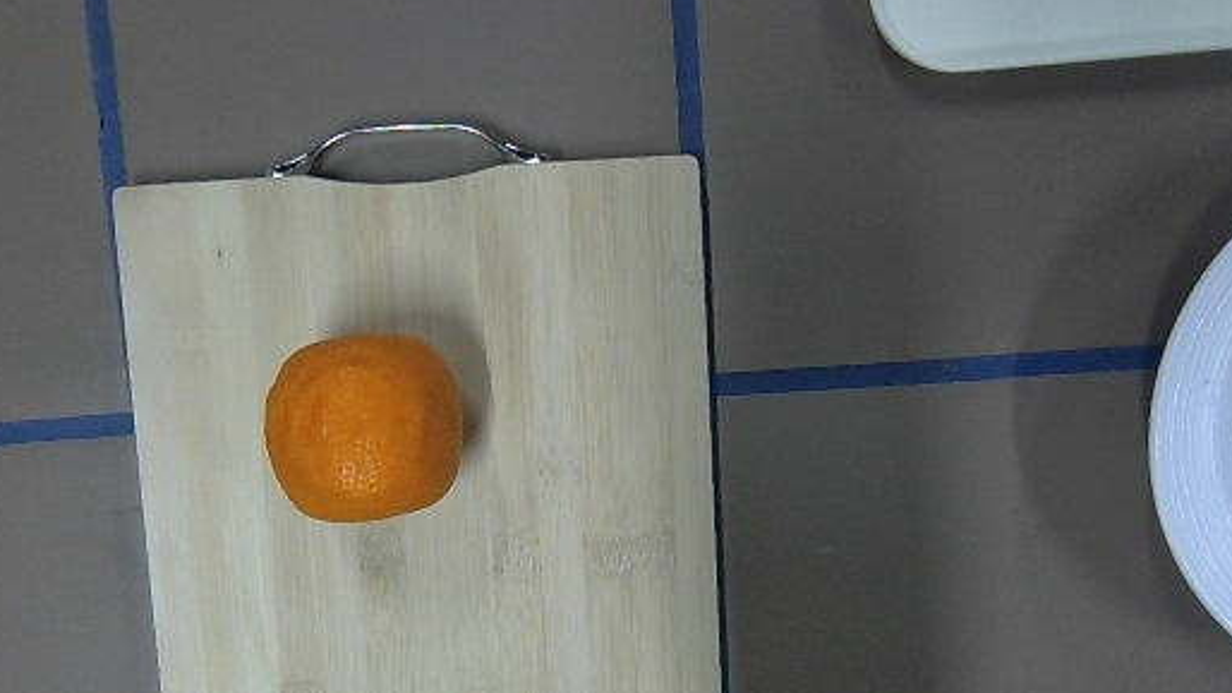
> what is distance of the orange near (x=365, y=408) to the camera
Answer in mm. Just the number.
394
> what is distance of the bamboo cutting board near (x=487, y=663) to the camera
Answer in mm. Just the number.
470
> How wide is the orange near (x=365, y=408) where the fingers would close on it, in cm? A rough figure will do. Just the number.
7
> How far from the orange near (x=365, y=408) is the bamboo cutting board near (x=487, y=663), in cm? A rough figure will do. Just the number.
14
